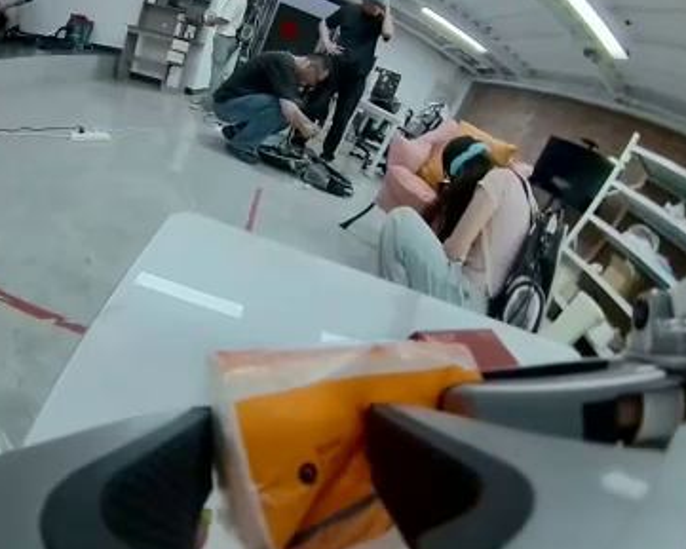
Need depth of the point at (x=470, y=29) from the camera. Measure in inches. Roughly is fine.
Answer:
142 inches.
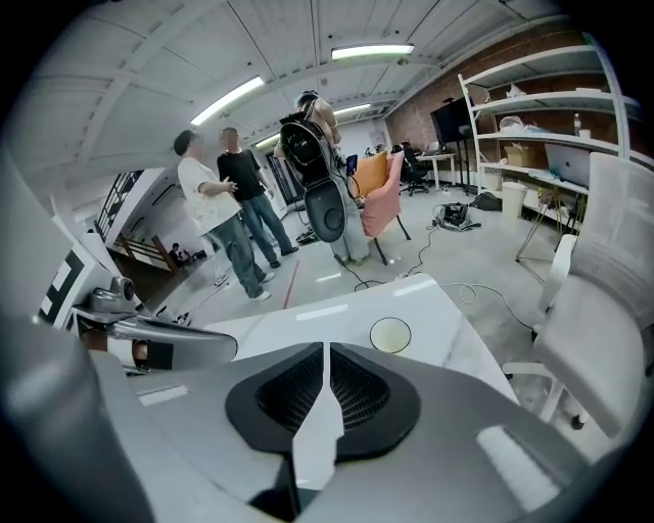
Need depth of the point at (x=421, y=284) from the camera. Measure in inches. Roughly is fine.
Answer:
17 inches.
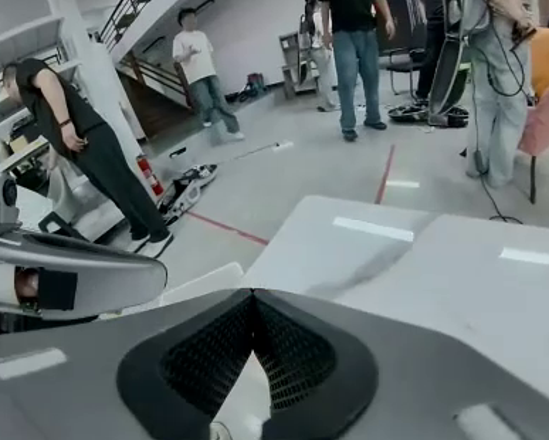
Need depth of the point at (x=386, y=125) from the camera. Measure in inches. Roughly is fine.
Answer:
71 inches.
